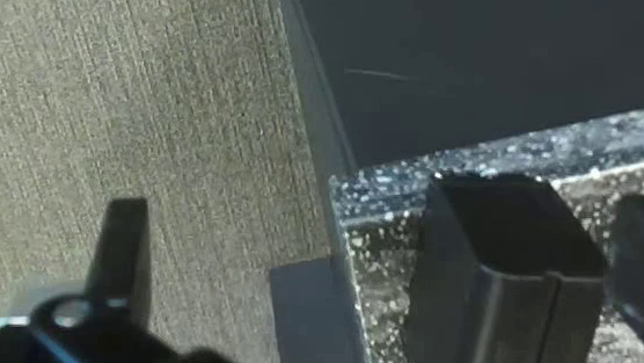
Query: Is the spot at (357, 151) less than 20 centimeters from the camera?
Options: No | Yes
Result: No
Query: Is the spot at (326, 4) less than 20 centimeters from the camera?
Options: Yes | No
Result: No
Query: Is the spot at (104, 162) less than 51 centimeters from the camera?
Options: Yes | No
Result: No
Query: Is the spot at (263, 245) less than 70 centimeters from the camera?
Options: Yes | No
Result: No
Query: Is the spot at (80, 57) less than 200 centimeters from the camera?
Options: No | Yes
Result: Yes
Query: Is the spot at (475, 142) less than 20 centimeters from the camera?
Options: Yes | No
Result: No
